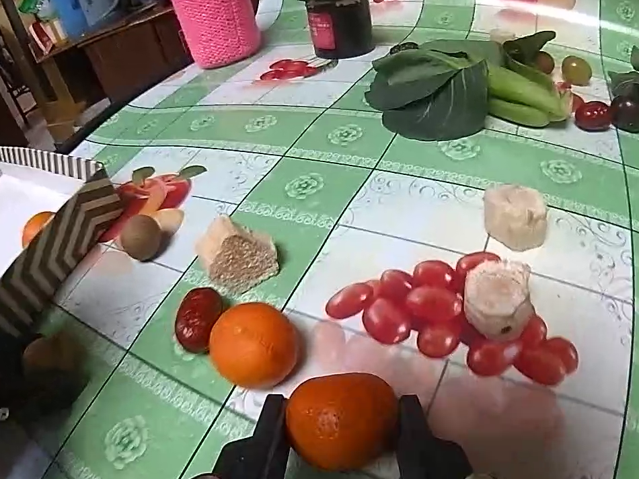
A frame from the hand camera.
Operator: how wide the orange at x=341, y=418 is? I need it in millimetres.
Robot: 30
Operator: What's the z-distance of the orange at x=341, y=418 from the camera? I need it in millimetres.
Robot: 105
